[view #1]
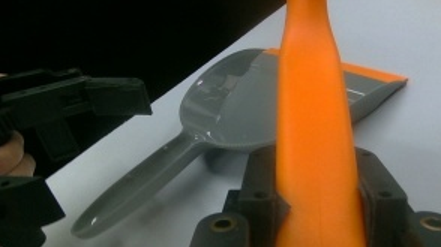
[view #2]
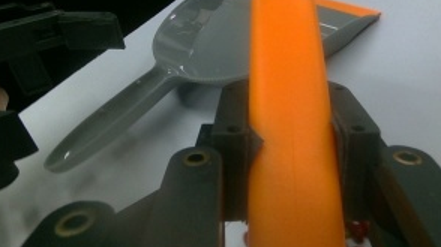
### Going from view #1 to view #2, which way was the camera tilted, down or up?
down

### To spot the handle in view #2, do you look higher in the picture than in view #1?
yes

